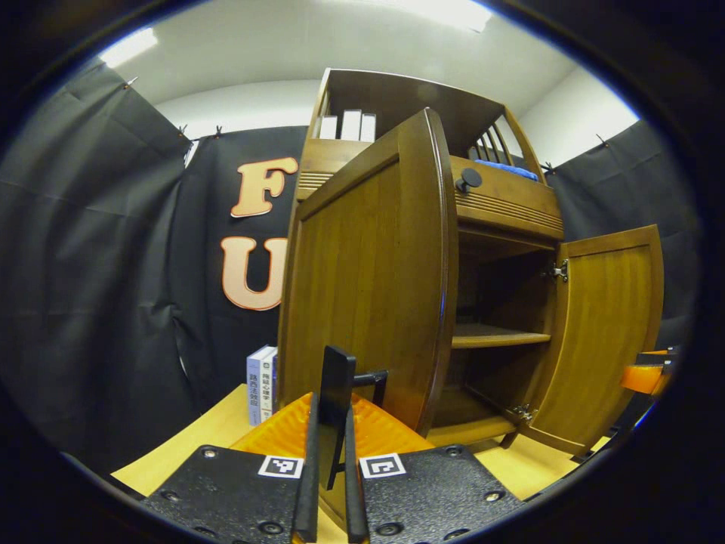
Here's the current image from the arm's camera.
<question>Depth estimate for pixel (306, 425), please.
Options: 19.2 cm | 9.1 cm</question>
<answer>9.1 cm</answer>
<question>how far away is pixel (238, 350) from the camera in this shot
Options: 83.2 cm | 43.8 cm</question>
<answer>83.2 cm</answer>
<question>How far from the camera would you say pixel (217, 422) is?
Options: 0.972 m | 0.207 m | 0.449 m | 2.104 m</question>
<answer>0.449 m</answer>
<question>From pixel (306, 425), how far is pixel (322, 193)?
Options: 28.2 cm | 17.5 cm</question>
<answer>28.2 cm</answer>
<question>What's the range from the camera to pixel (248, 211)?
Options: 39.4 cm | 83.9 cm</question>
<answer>83.9 cm</answer>
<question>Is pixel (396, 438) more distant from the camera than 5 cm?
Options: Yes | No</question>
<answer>Yes</answer>
